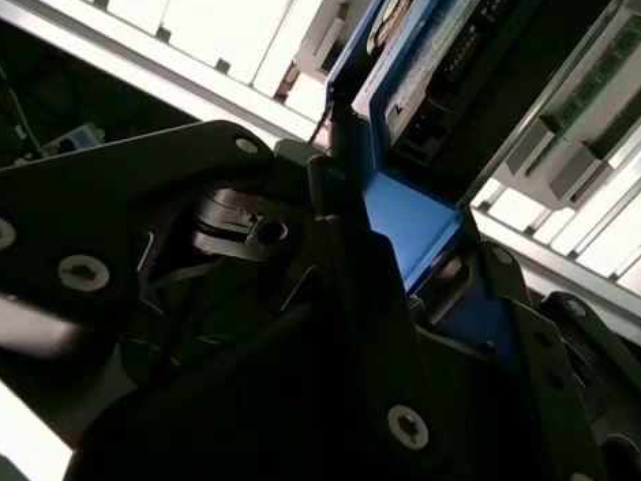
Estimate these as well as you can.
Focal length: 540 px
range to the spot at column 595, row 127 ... 12.8in
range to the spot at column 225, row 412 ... 2.6in
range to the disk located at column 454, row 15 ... 4.8in
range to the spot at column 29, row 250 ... 2.7in
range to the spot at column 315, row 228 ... 4.0in
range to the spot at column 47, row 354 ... 2.6in
